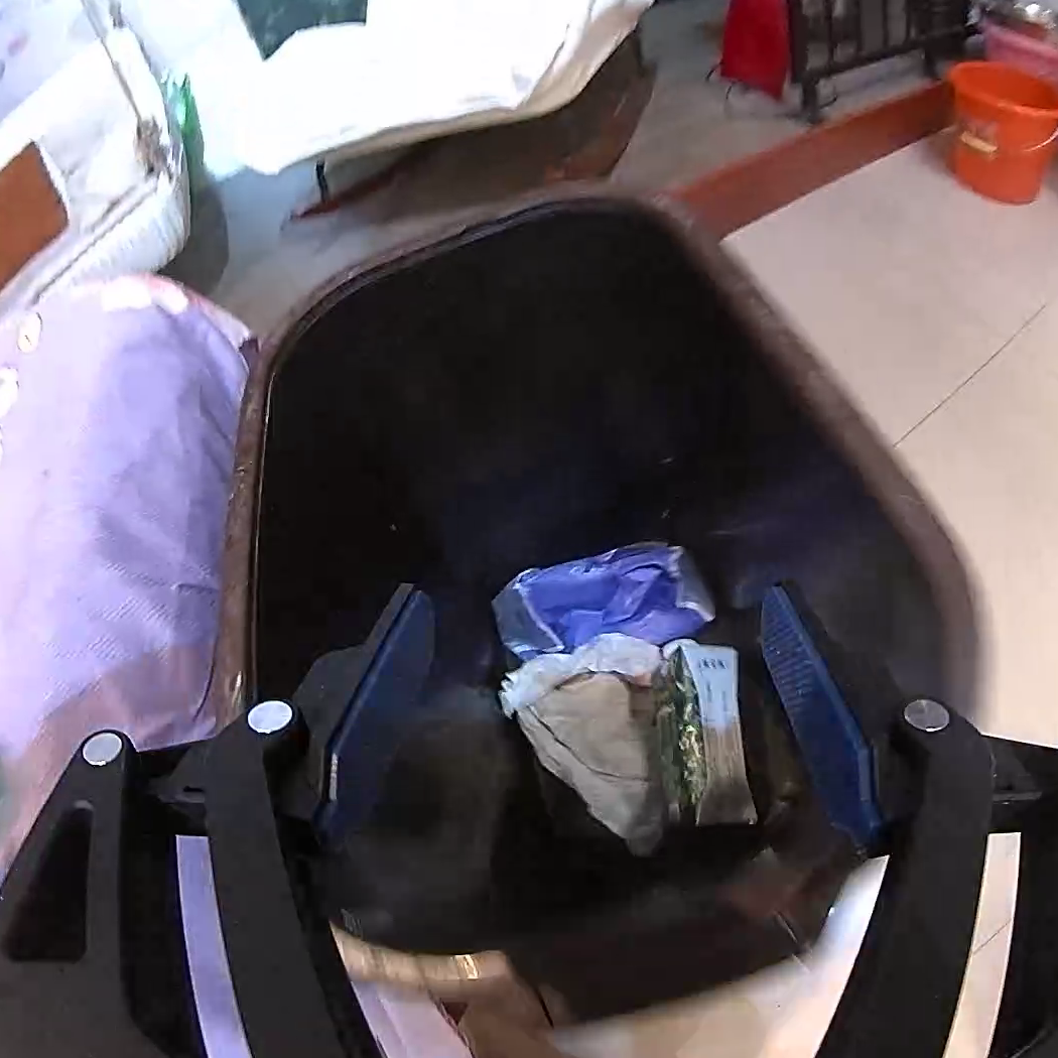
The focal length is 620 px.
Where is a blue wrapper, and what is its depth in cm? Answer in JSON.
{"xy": [602, 594], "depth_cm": 43.6}
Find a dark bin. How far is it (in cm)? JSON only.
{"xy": [244, 494], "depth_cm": 20.0}
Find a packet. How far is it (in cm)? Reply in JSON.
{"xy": [707, 736], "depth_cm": 33.0}
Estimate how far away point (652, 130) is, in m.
1.27
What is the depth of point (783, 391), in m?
0.20
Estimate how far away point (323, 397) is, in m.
0.28
